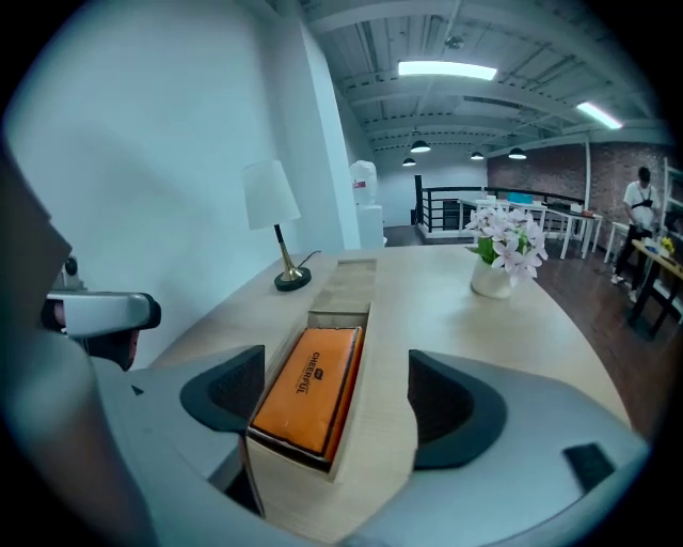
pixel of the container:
x=342, y=319
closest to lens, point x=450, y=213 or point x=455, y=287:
Point x=455, y=287
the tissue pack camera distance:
15.0 centimeters
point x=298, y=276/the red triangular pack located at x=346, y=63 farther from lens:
Red triangular pack not visible
